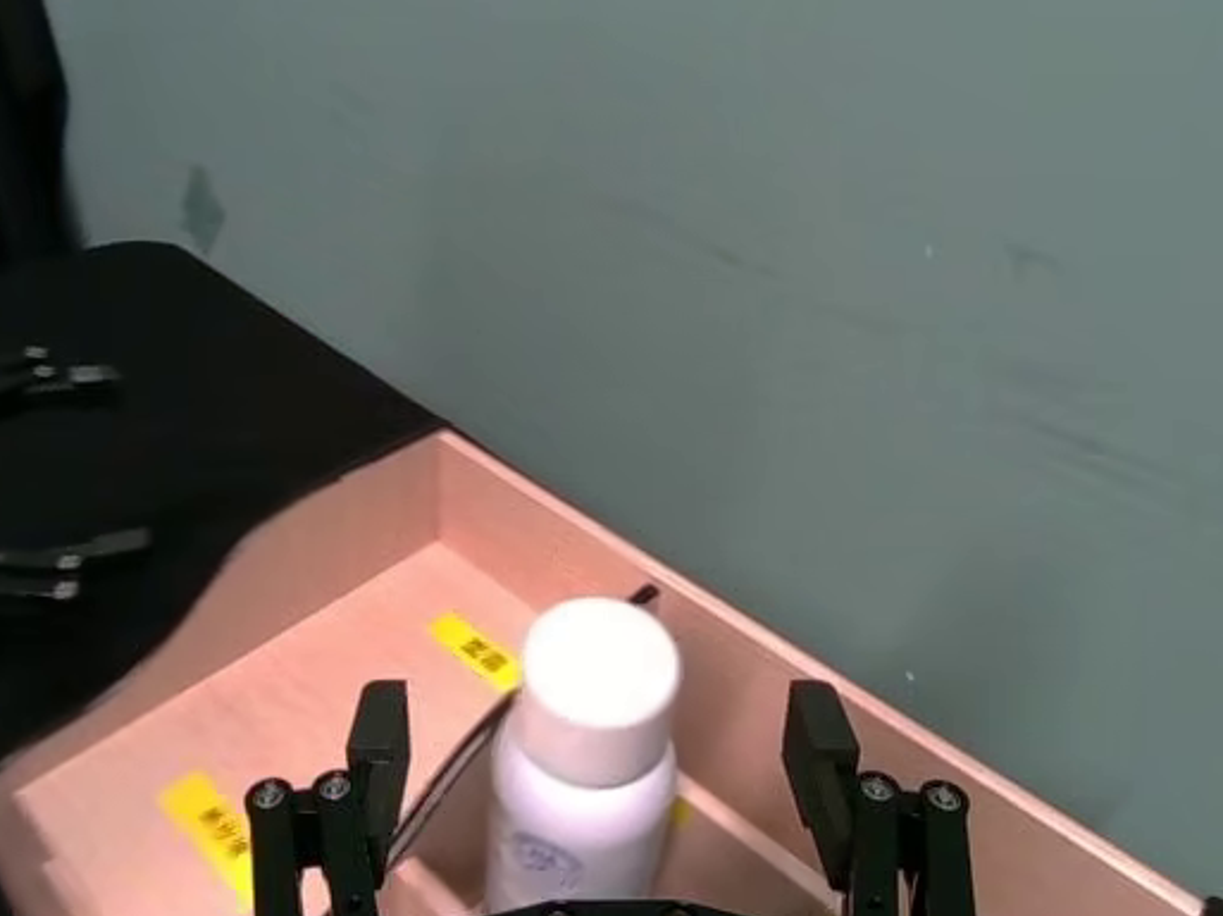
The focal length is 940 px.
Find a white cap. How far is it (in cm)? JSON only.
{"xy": [599, 657], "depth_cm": 20.3}
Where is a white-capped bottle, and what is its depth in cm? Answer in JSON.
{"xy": [585, 759], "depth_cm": 19.9}
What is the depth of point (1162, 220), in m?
0.301
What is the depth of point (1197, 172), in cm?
29.0
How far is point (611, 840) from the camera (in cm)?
20.7
